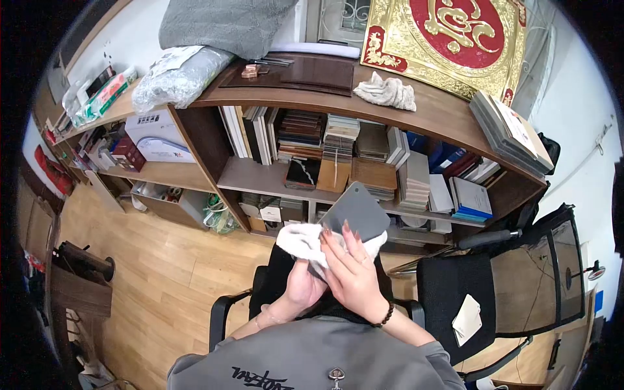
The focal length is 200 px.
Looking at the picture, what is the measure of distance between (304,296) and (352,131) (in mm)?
502

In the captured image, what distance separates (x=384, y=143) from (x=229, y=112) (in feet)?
1.76

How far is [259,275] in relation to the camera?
635 millimetres

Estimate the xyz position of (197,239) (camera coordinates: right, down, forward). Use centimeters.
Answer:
(-79.8, 21.1, 107.8)

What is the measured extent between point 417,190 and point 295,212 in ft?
1.77

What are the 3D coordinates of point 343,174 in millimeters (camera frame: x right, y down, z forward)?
(62, -99, 619)

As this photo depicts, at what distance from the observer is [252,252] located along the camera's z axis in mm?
1067

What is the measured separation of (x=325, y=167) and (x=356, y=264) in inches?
14.96

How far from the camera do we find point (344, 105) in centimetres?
34.2

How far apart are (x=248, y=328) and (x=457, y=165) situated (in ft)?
2.76

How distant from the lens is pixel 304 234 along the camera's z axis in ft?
0.87

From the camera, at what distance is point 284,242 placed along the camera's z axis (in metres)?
0.26

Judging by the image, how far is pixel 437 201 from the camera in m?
0.66

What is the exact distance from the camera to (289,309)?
0.929ft

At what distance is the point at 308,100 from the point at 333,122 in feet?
0.81

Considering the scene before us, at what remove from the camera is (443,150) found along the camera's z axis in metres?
0.64

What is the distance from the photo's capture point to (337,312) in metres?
0.36

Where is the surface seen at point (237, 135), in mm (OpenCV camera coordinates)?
(-293, -242, 608)
